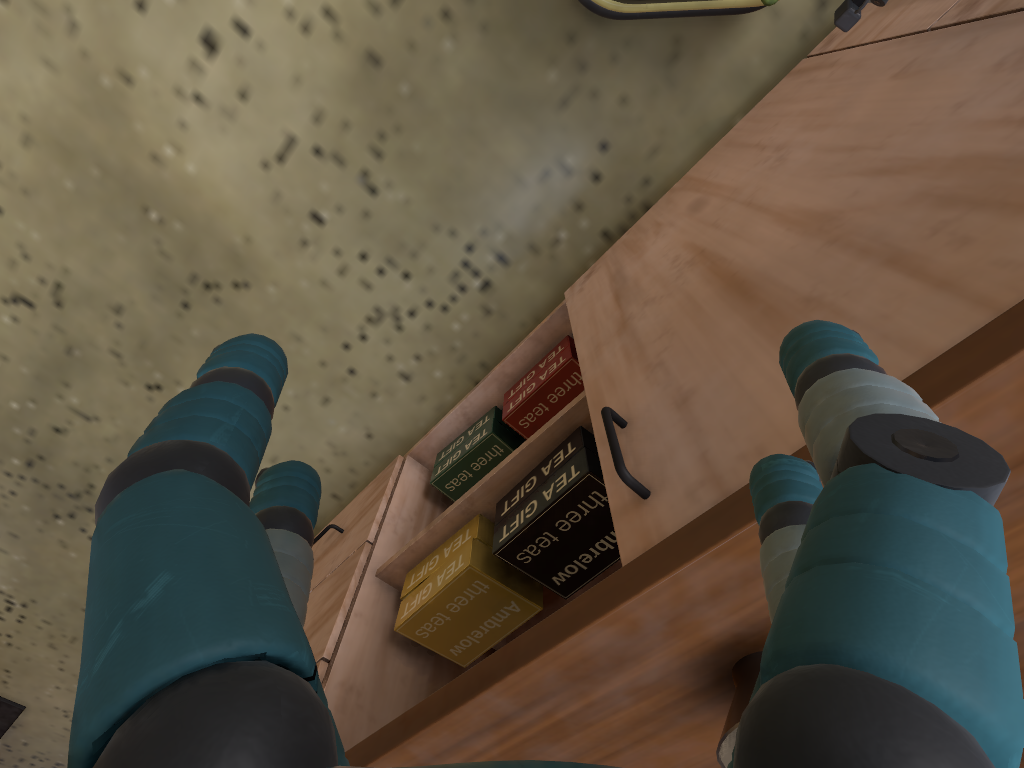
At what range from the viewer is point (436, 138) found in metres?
1.071

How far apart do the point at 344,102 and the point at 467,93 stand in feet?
0.848

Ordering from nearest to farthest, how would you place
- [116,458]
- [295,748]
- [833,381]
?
[295,748] < [833,381] < [116,458]

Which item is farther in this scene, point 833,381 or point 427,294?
point 427,294

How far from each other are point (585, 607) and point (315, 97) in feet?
3.625

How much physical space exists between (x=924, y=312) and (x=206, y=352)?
146.7 centimetres

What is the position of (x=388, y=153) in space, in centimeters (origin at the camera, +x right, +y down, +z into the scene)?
(-26.8, -50.1, 108.8)

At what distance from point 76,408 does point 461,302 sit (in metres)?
1.155

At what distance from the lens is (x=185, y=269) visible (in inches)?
48.06

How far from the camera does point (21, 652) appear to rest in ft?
6.424

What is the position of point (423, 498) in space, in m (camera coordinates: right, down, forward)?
(-0.222, 0.287, 1.254)

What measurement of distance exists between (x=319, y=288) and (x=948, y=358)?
120.6 centimetres

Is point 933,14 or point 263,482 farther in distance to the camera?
point 933,14

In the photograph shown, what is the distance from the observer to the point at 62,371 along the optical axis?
1.363 meters

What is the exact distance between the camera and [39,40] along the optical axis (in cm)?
100.7

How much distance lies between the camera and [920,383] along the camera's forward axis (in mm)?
321

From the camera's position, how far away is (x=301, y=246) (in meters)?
1.187

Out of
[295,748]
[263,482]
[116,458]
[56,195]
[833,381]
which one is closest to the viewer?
[295,748]

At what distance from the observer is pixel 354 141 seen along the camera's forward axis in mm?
1078

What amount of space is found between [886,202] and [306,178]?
1075mm

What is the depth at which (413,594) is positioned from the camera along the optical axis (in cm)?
90.7

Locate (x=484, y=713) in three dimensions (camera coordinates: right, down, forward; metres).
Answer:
(-0.026, 0.307, 0.467)
